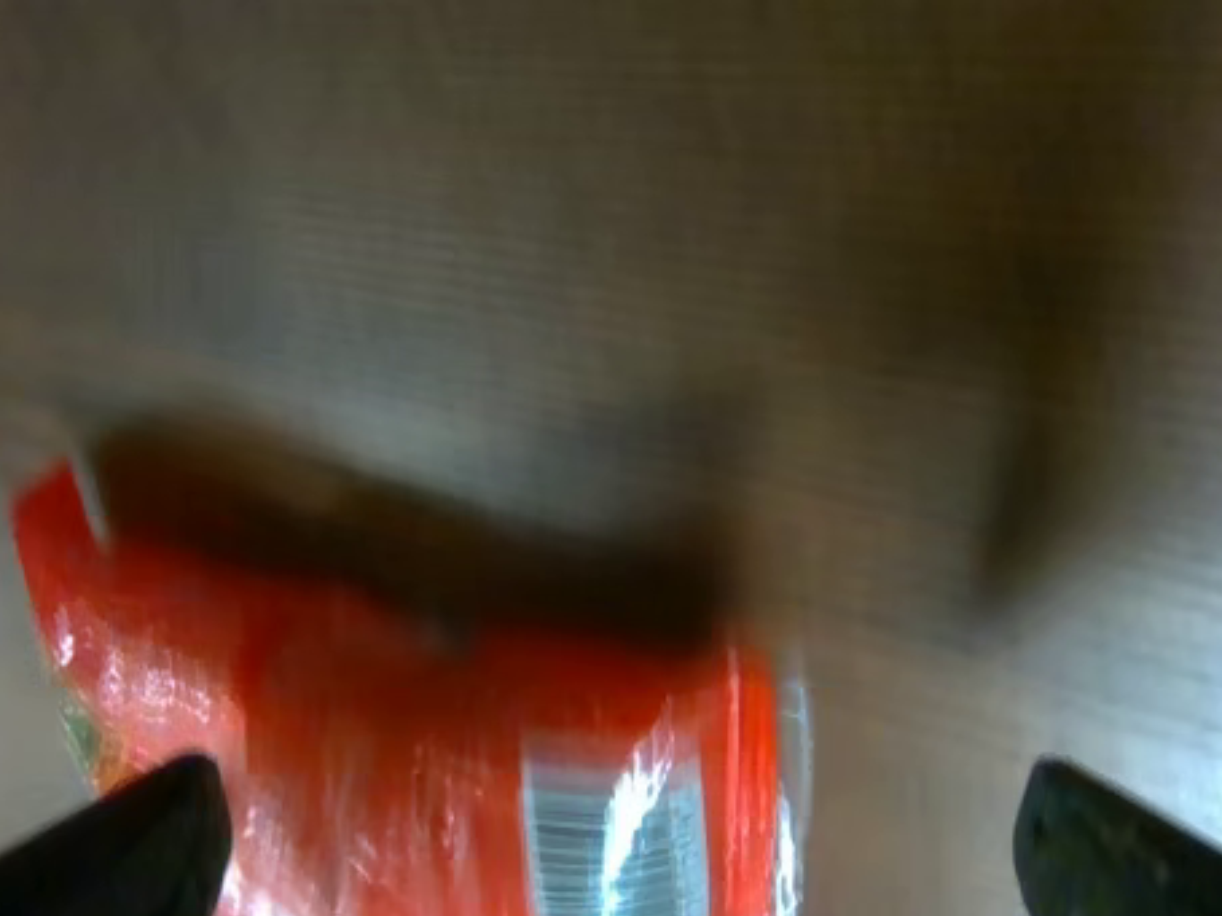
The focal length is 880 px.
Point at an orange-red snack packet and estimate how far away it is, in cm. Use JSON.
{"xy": [508, 807], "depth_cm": 12.6}
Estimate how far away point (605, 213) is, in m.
0.11
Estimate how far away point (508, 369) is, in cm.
12.5
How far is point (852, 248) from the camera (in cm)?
10.0
